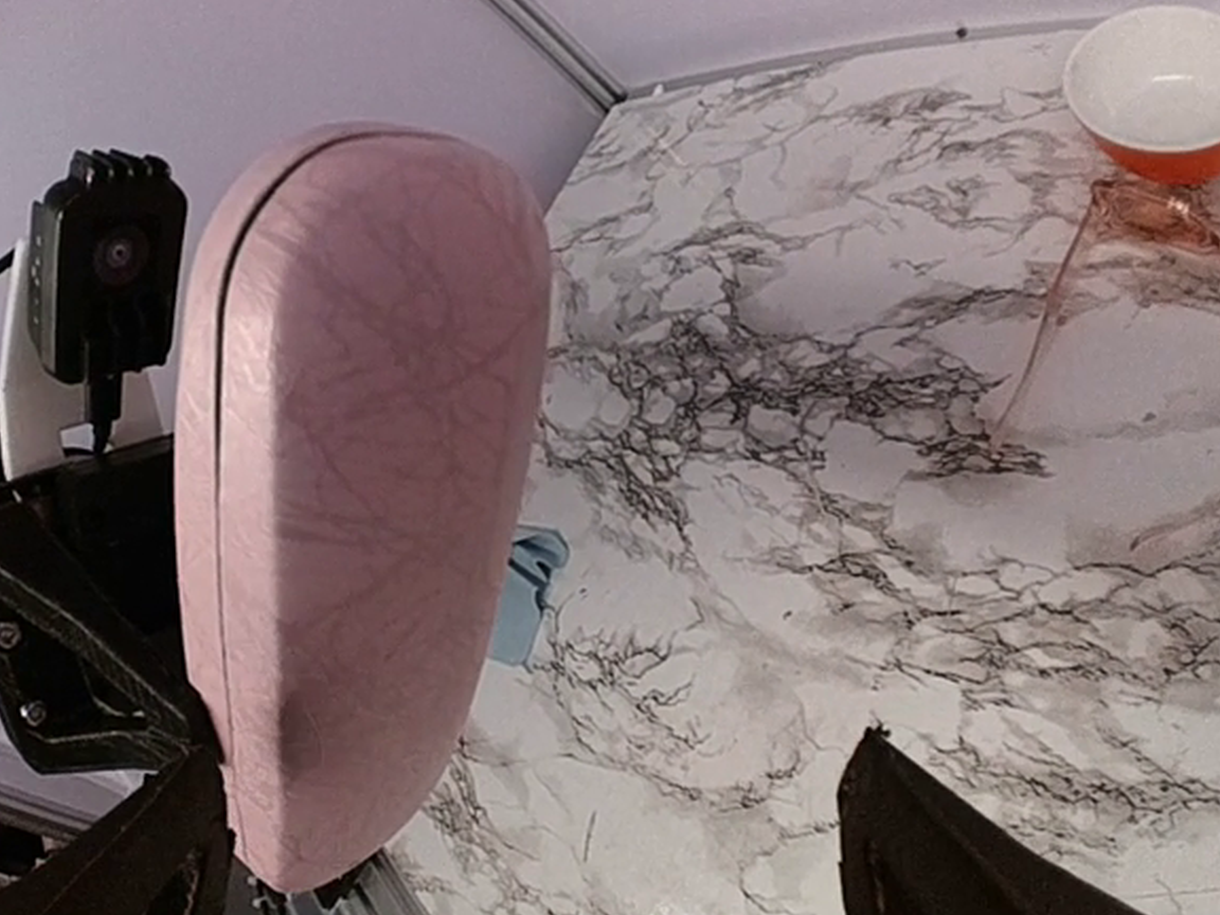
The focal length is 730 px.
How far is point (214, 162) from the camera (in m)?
0.609
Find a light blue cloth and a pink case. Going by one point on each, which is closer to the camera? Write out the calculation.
Light blue cloth: at (536, 549), depth: about 50.1 cm
Pink case: at (367, 318), depth: about 8.6 cm
Depths: 8.6 < 50.1
Closer: pink case
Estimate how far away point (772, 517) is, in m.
0.375
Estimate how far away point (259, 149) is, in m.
0.629
